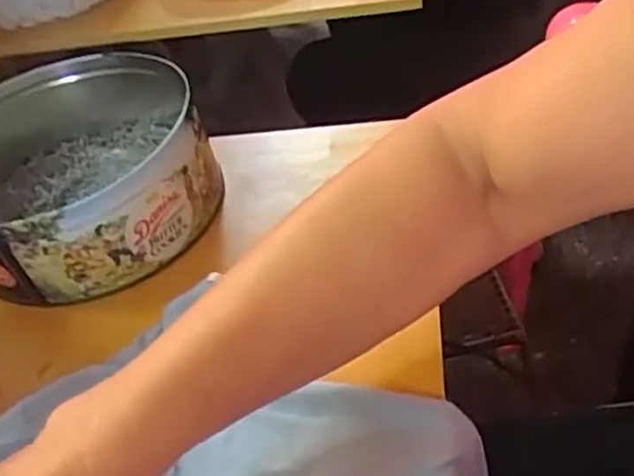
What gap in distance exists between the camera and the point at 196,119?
0.470m

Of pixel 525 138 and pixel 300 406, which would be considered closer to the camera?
pixel 525 138

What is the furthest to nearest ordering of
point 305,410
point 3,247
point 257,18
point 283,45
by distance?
1. point 283,45
2. point 257,18
3. point 3,247
4. point 305,410

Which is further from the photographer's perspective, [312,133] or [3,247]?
[312,133]

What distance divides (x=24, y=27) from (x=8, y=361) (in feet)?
1.695

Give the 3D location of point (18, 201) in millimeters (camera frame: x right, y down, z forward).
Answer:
(-224, -27, 526)

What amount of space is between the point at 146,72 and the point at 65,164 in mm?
96

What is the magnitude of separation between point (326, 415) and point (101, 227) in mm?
176

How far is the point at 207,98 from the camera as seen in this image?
1.138 m

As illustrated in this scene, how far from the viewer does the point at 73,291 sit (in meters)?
0.440

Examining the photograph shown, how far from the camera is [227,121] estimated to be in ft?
4.026

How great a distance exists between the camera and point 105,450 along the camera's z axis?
10.04 inches

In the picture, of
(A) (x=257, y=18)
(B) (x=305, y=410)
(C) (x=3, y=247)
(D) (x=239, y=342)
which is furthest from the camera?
(A) (x=257, y=18)

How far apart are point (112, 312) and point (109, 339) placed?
20 millimetres

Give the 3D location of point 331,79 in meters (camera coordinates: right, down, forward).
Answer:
(0.017, -0.186, 0.830)

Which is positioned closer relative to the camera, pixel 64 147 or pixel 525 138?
pixel 525 138

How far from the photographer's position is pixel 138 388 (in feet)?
0.864

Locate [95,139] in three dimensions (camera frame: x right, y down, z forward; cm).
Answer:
(-18.1, -8.0, 57.6)

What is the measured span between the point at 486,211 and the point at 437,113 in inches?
1.99

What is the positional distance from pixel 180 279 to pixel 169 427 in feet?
0.622

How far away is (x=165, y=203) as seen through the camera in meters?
0.440

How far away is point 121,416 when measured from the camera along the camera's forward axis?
25.9 cm

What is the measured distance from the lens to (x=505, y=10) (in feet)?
2.635
